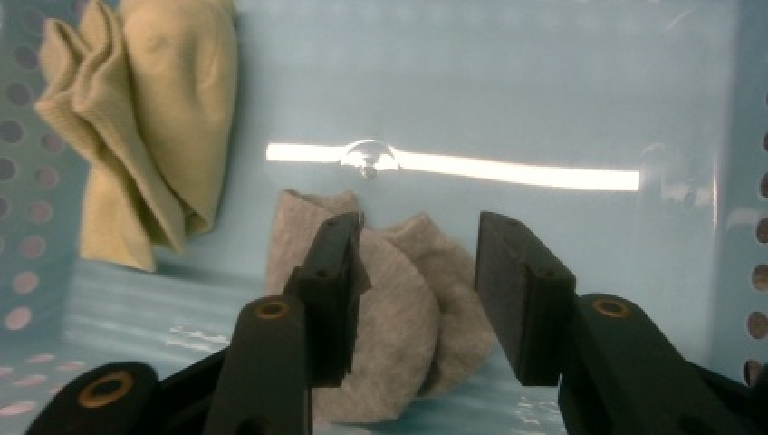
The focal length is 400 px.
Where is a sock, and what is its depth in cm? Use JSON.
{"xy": [444, 263], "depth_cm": 14.2}
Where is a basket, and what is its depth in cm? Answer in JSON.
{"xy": [600, 86], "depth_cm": 14.9}
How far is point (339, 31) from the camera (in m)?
0.17
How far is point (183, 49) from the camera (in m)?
0.14
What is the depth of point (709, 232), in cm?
14.1
